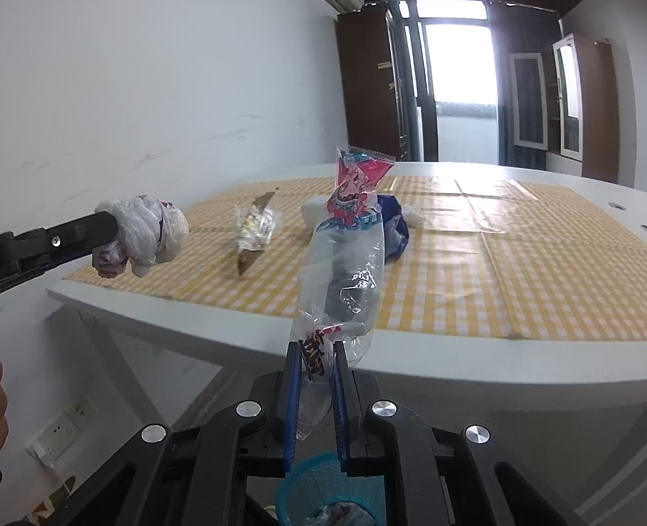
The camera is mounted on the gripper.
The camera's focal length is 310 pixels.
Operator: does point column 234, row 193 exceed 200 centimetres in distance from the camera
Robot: no
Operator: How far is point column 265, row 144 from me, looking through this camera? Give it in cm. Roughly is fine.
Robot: roughly 137 centimetres
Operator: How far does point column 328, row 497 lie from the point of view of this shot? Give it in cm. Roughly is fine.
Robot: roughly 64 centimetres
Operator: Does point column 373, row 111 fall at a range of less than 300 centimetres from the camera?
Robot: yes
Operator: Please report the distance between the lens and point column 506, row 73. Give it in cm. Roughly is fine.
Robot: roughly 243 centimetres
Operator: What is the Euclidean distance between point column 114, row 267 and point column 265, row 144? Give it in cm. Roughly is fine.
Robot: roughly 135 centimetres
